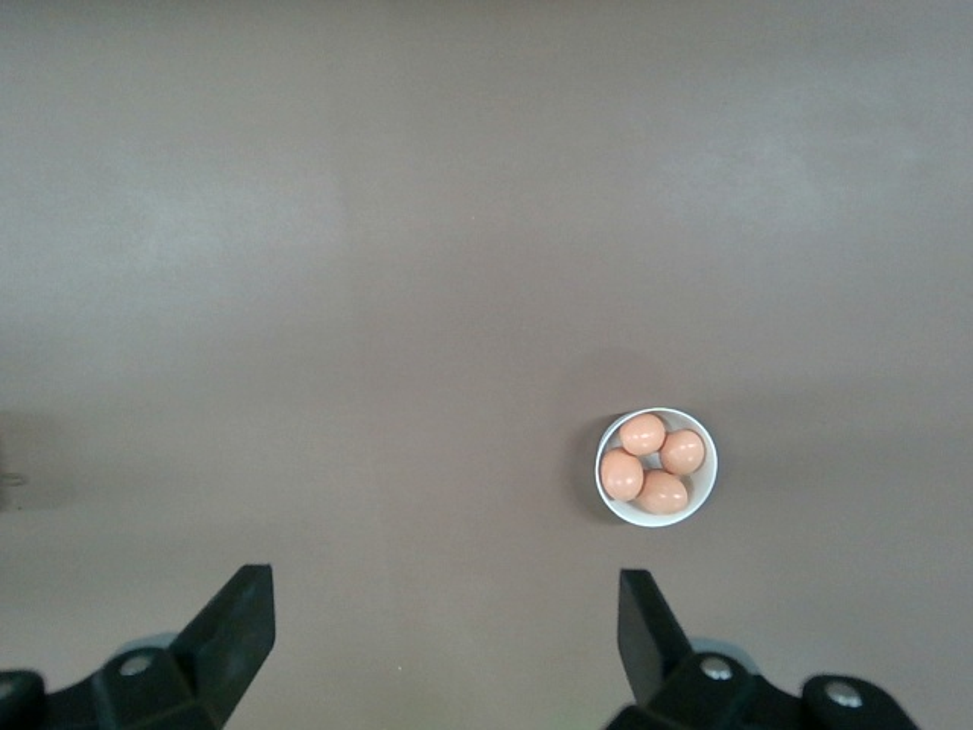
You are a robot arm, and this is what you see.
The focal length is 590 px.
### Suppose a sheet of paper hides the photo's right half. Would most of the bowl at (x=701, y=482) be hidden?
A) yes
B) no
A

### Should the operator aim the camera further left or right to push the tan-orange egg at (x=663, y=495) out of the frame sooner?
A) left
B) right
A

